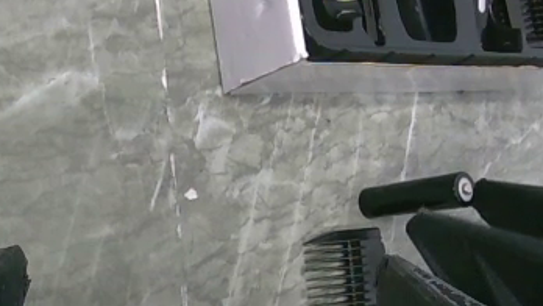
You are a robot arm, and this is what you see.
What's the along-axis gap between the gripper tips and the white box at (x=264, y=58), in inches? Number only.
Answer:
5.6
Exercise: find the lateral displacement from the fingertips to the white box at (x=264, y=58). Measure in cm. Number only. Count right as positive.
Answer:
2.3
